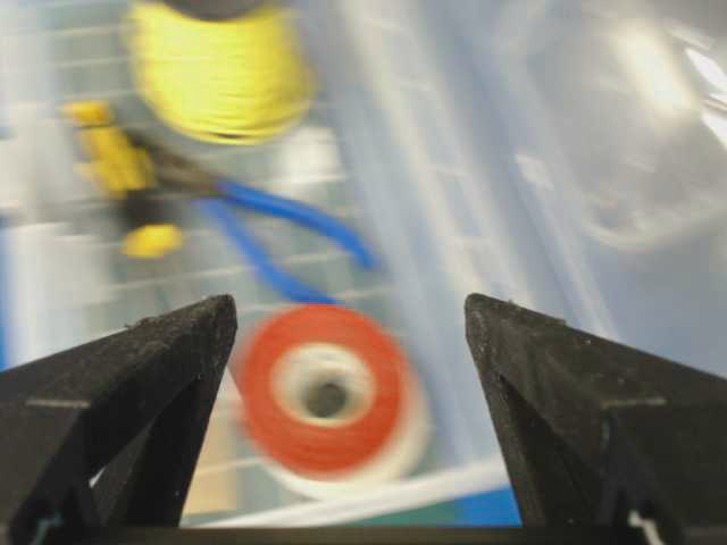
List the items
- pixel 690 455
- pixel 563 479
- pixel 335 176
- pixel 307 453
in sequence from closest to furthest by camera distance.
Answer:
pixel 690 455 → pixel 563 479 → pixel 307 453 → pixel 335 176

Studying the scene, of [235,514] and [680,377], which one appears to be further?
[235,514]

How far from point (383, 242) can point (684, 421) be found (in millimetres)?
319

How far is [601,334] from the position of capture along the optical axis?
0.39 m

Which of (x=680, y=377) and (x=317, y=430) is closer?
(x=680, y=377)

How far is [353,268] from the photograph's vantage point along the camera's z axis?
1.294ft

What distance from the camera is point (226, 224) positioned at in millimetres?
389

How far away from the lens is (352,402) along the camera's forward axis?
0.32 meters

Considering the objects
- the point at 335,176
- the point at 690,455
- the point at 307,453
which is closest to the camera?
the point at 690,455

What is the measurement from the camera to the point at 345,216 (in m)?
0.41

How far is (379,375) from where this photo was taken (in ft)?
1.05

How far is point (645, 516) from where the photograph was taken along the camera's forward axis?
84mm

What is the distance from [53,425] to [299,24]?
420 millimetres

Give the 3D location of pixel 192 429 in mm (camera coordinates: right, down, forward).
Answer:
(-29, 26, 130)

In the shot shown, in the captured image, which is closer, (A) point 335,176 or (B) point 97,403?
(B) point 97,403

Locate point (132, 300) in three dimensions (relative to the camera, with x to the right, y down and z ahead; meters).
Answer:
(-0.115, 0.009, 0.374)

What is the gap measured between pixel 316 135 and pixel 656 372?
13.85 inches

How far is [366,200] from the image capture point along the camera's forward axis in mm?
412

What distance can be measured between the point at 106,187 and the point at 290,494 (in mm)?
183

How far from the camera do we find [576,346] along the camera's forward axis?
0.374 ft

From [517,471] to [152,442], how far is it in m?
0.06

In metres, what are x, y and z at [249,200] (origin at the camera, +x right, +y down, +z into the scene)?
(-0.059, -0.044, 0.395)

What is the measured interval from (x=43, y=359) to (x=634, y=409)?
3.21 inches
